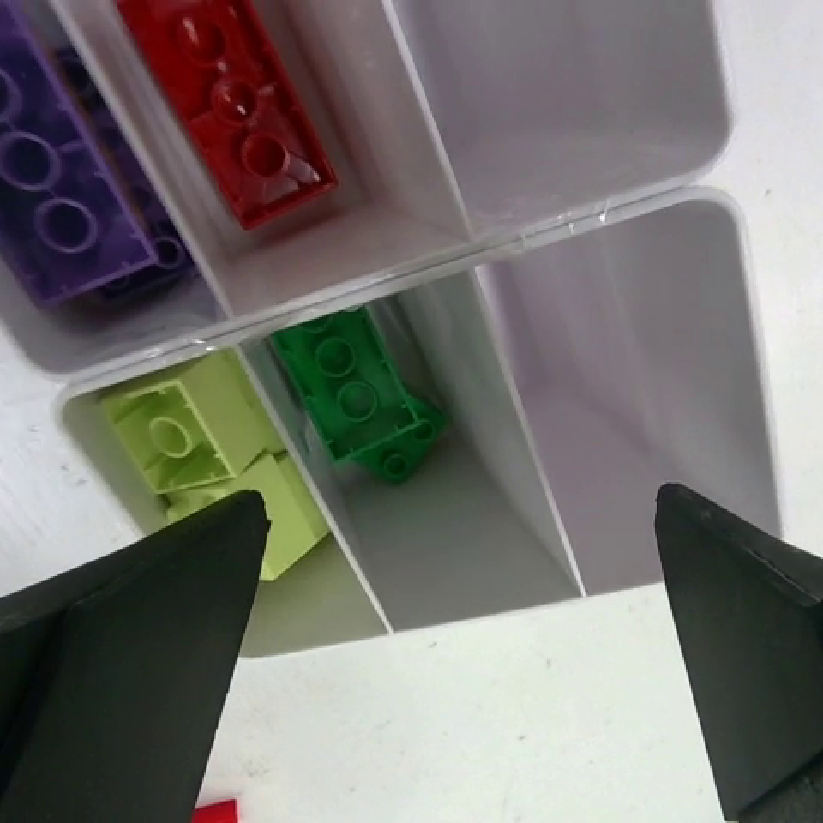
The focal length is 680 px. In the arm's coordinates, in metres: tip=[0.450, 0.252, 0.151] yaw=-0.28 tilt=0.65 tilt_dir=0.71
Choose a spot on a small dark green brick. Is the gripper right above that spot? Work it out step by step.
Small dark green brick: pixel (352, 395)
Spot straight below the gripper: (372, 397)
Error right in the image ≈ -0.005 m
Error up in the image ≈ 0.001 m
Image right, in the arm's axes = (cos(yaw), sin(yaw)) = (cos(-0.28), sin(-0.28)) = (0.961, -0.276)
Image up, in the arm's axes = (-sin(yaw), cos(yaw)) = (0.276, 0.961)
Move = error right × image right + error up × image up = -0.005 × (0.961, -0.276) + 0.001 × (0.276, 0.961) = (-0.005, 0.002) m
New position = tip + move = (0.450, 0.252) + (-0.005, 0.002) = (0.445, 0.254) m
Distance to move = √((-0.005)² + 0.002²) = 0.005 m
Lined up (within 0.02 m)? 0.005 < 0.02, so yes
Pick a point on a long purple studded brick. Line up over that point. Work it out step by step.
Long purple studded brick: pixel (35, 172)
Spot straight below the gripper: (372, 397)
Error right in the image ≈ -0.080 m
Error up in the image ≈ 0.071 m
Image right, in the arm's axes = (cos(yaw), sin(yaw)) = (cos(-0.28), sin(-0.28)) = (0.961, -0.276)
Image up, in the arm's axes = (-sin(yaw), cos(yaw)) = (0.276, 0.961)
Move = error right × image right + error up × image up = -0.080 × (0.961, -0.276) + 0.071 × (0.276, 0.961) = (-0.057, 0.090) m
New position = tip + move = (0.450, 0.252) + (-0.057, 0.090) = (0.393, 0.342) m
Distance to move = √((-0.057)² + 0.090²) = 0.107 m
Lined up before moving (within 0.02 m)? 0.107 ≥ 0.02, so no
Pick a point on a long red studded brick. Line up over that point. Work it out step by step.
Long red studded brick: pixel (242, 112)
Spot straight below the gripper: (372, 397)
Error right in the image ≈ -0.029 m
Error up in the image ≈ 0.085 m
Image right, in the arm's axes = (cos(yaw), sin(yaw)) = (cos(-0.28), sin(-0.28)) = (0.961, -0.276)
Image up, in the arm's axes = (-sin(yaw), cos(yaw)) = (0.276, 0.961)
Move = error right × image right + error up × image up = -0.029 × (0.961, -0.276) + 0.085 × (0.276, 0.961) = (-0.004, 0.090) m
New position = tip + move = (0.450, 0.252) + (-0.004, 0.090) = (0.446, 0.342) m
Distance to move = √((-0.004)² + 0.090²) = 0.090 m
Lined up before moving (within 0.02 m)? 0.090 ≥ 0.02, so no
